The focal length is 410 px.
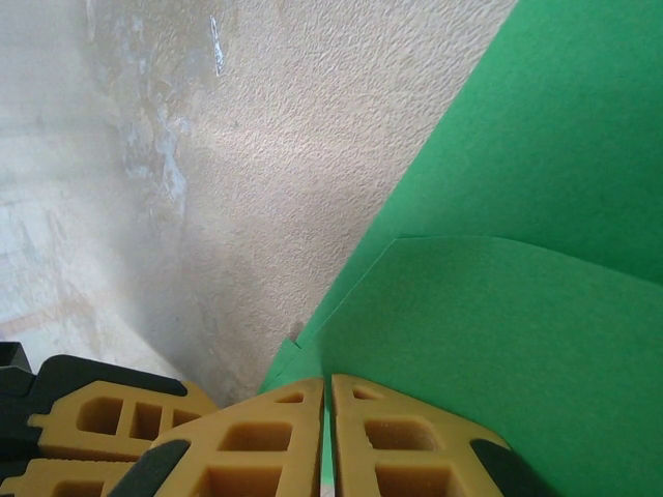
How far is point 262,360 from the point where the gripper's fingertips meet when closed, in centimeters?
2.8

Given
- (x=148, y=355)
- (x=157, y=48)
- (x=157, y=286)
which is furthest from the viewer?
(x=148, y=355)

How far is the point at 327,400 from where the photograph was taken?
8.6 cm

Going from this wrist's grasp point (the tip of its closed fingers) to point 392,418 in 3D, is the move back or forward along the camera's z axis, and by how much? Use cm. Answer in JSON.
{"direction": "back", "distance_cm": 2.2}

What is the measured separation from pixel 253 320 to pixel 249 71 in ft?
0.206

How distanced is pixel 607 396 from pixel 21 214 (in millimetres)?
338

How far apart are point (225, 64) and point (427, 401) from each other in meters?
0.082

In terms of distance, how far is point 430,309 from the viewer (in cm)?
6.9

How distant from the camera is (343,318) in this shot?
3.33 inches

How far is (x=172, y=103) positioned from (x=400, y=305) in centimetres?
8.3

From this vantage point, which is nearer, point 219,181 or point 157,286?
point 219,181

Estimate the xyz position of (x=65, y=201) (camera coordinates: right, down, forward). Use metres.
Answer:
(-0.130, -0.022, 0.200)

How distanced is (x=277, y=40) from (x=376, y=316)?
57 mm

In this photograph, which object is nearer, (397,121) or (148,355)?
(397,121)

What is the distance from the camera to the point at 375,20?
6.4 cm

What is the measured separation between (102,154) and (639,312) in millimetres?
168

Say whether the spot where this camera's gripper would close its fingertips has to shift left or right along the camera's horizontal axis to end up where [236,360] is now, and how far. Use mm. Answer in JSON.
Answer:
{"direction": "left", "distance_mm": 29}

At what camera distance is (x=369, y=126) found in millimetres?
70

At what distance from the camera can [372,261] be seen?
0.251 feet

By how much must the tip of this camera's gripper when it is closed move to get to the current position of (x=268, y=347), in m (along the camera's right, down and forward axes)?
(-0.017, -0.007, 0.016)

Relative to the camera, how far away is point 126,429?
108 mm

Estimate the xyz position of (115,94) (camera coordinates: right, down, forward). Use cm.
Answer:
(-7.0, -5.0, 13.3)

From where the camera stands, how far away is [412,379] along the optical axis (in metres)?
0.076

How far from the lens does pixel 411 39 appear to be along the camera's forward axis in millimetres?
61

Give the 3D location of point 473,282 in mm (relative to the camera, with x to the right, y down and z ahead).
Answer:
(22, 6, 63)

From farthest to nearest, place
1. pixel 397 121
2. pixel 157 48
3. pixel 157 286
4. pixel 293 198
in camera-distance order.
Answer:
pixel 157 286
pixel 157 48
pixel 293 198
pixel 397 121

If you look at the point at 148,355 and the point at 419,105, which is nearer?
the point at 419,105
